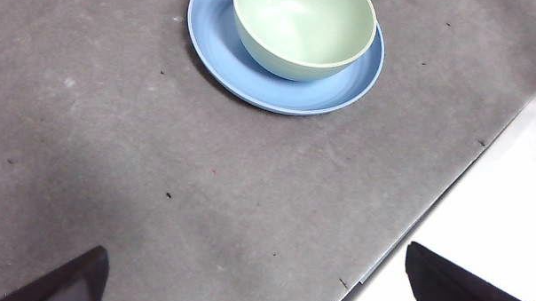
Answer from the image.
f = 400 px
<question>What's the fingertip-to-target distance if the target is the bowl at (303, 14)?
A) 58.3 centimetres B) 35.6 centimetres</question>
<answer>B) 35.6 centimetres</answer>
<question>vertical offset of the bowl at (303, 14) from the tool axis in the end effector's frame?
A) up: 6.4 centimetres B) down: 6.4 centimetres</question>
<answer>A) up: 6.4 centimetres</answer>
